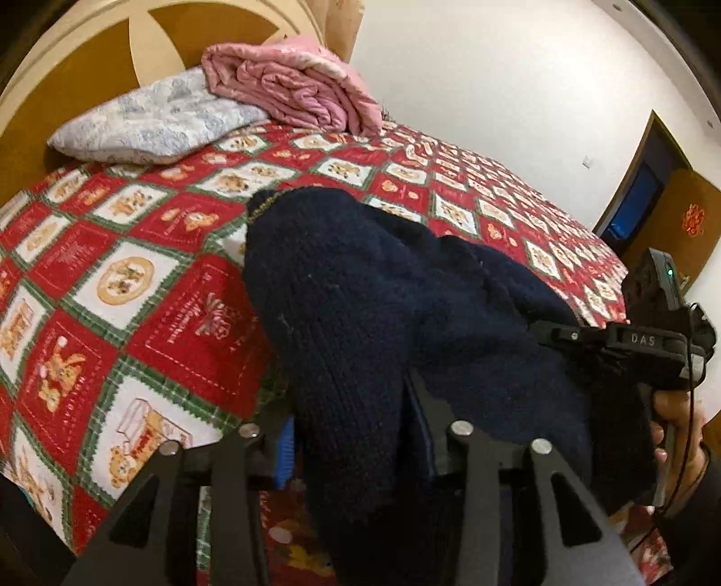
For the surface at (530, 173) versus the surface at (324, 246), the deeper object is the surface at (530, 173).
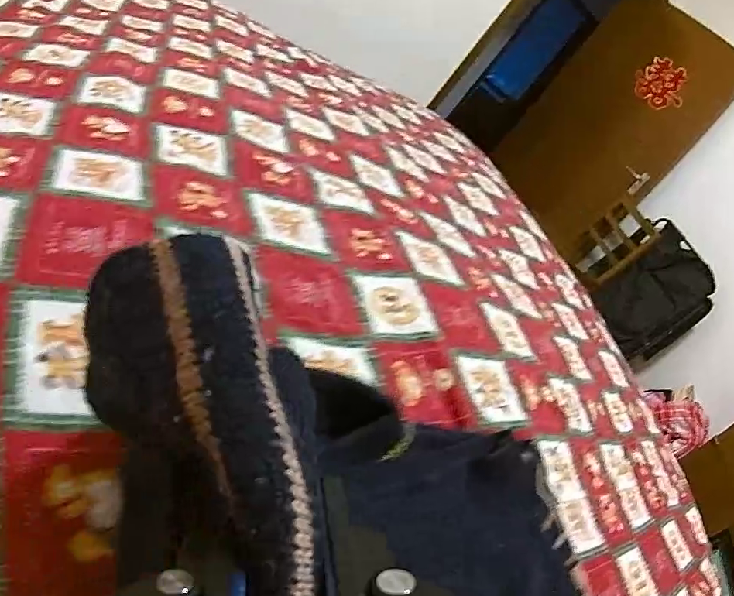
For the surface at (492, 11) versus the surface at (223, 117), the deeper object is the surface at (492, 11).
